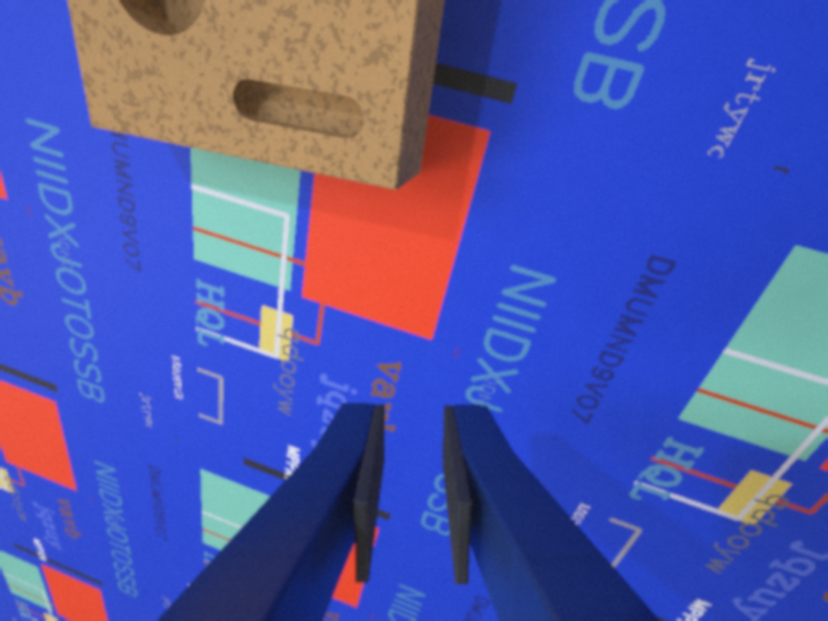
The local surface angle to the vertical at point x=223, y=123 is 90 deg.
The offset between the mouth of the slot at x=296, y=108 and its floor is 0.6 cm.
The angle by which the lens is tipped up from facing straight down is 30 deg.
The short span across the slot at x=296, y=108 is 0.9 cm.
